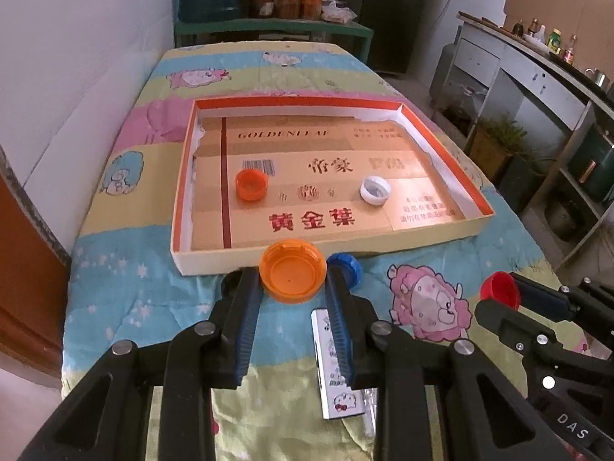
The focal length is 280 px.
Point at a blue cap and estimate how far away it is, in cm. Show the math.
Pixel: (351, 267)
Edges: (334, 253), (360, 282)
Span in pixels = √((360 - 334)² + (282 - 253)²) = 39 px
Physical span ≈ 2.9 cm
Distance from the camera = focal length · physical span / span in pixels = 280 · 2.9 / 39 = 20.8 cm
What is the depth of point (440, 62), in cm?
152.7
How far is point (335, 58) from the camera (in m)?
0.62
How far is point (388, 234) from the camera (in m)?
0.20
